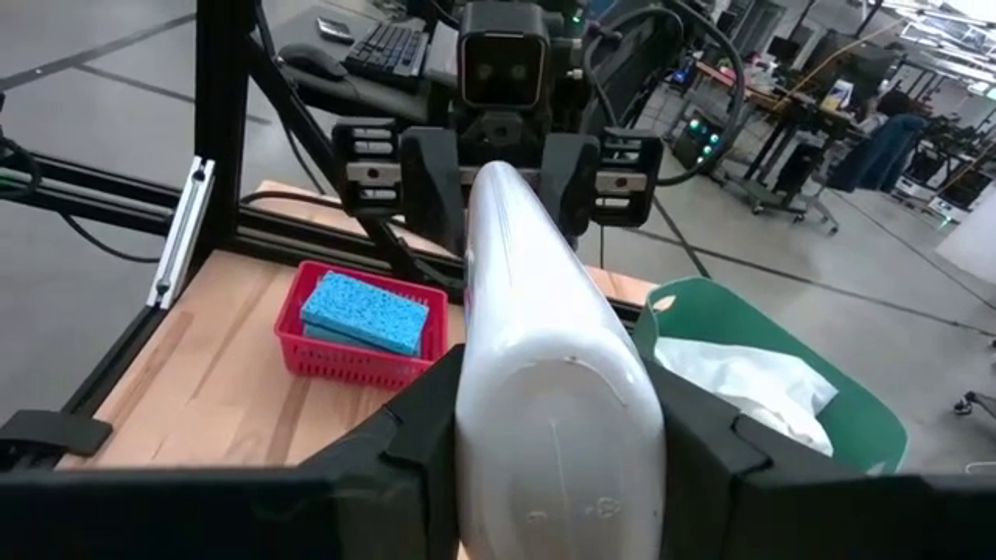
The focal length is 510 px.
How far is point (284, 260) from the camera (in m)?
0.582
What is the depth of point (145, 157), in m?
2.129
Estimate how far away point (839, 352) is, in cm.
287.9
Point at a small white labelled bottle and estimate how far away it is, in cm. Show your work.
Position in the image: (557, 406)
Edge pixels: (464, 360), (640, 360)
Size in pixels = 640 − 464 = 176 px
Real size ≈ 2.7 cm
Depth = focal length × real size ÷ size in pixels = 510 × 2.7 ÷ 176 = 7.8 cm
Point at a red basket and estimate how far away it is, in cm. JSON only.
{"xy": [316, 358], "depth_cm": 44.9}
